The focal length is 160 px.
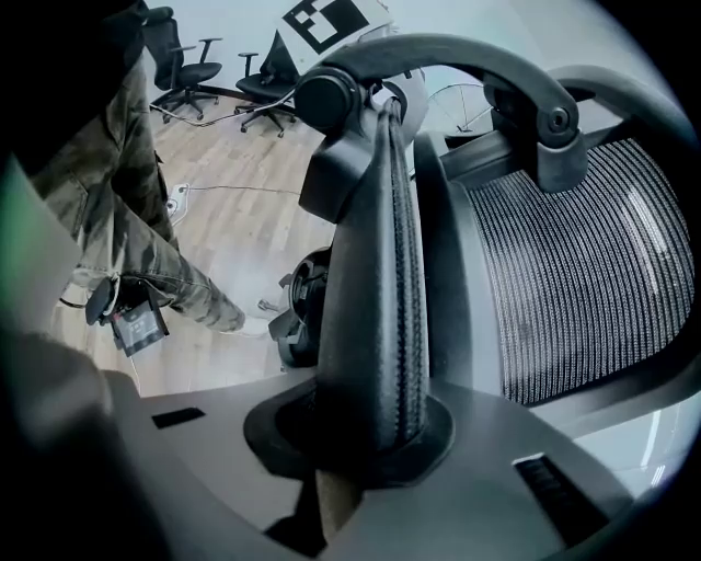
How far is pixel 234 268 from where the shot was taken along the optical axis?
86.5cm

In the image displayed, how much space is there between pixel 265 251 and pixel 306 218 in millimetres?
409

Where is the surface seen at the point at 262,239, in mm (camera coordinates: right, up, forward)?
(-591, 260, 993)

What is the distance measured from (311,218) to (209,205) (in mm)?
736

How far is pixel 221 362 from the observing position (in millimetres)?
697

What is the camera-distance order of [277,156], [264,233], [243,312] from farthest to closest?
[277,156] → [264,233] → [243,312]

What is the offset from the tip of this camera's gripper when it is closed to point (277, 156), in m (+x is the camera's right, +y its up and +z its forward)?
(-0.660, 1.151, 1.098)

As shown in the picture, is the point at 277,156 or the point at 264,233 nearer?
the point at 264,233

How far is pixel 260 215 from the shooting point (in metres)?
1.017

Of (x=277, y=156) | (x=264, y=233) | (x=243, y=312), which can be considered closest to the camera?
(x=243, y=312)

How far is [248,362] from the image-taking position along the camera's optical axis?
2.529 feet

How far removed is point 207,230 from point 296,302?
101.8 centimetres

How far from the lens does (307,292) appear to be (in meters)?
0.284

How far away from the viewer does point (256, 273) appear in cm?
92.7

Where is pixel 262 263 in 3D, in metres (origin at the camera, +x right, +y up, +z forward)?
(-0.562, 0.097, 0.957)

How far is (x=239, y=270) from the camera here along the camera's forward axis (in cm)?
87.7

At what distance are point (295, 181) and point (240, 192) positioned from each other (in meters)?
0.457

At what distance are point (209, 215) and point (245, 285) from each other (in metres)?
0.539

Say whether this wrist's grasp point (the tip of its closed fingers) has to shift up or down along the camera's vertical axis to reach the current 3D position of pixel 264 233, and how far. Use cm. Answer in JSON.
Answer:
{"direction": "up", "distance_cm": 35.4}

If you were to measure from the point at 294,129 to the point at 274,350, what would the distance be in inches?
83.51

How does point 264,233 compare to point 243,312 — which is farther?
point 264,233

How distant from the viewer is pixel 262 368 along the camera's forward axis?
79.8cm

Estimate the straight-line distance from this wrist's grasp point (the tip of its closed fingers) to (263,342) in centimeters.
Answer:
94.4

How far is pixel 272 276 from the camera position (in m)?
0.972

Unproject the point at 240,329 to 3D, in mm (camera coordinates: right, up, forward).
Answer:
(-610, -274, 783)
